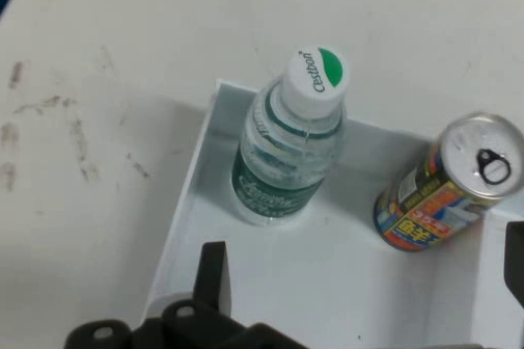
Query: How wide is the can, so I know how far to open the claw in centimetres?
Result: 5.2 cm.
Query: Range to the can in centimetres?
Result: 35.8 cm.
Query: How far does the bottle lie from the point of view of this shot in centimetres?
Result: 32.8 cm.
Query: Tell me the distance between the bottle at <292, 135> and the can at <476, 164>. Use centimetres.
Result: 11.1 cm.
